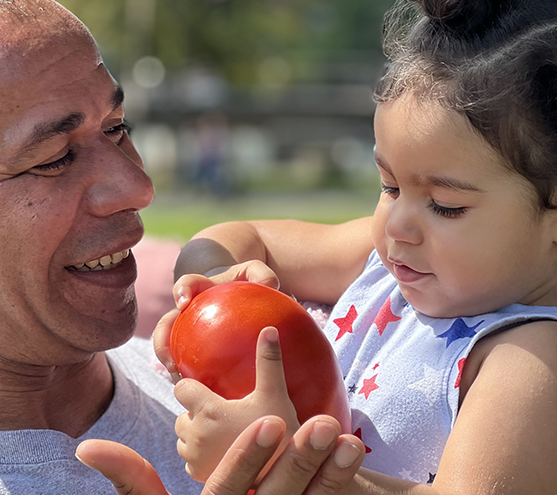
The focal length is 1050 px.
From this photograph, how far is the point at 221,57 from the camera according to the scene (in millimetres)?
37602

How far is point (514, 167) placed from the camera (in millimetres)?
1758

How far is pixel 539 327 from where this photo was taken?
1.78 meters

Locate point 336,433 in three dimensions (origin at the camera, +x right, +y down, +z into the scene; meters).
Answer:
(0.08, 0.27, 1.51)

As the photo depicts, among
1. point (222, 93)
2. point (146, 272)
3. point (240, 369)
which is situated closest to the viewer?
point (240, 369)

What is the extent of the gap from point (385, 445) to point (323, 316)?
1.57 ft

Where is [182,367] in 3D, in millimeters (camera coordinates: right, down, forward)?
(-159, 199, 1724)

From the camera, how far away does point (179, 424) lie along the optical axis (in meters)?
1.67

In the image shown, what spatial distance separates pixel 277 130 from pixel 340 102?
3490mm

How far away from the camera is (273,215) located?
19.8 m

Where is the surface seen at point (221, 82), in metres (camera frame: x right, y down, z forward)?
(-1.99, -5.74, 36.51)

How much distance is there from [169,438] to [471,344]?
0.88 meters

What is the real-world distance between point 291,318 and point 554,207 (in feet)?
1.62

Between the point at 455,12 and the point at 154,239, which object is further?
the point at 154,239

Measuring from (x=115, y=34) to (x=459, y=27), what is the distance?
117ft

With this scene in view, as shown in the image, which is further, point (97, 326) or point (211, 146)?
point (211, 146)

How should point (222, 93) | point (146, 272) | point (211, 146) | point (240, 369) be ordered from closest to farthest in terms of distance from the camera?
1. point (240, 369)
2. point (146, 272)
3. point (211, 146)
4. point (222, 93)

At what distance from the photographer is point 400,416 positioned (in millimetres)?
1833

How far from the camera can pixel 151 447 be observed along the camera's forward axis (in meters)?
2.33

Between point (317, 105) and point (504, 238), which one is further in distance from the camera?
point (317, 105)

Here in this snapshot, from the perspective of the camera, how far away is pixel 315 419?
150 cm

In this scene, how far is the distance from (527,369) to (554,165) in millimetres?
344

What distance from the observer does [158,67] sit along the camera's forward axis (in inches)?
1444
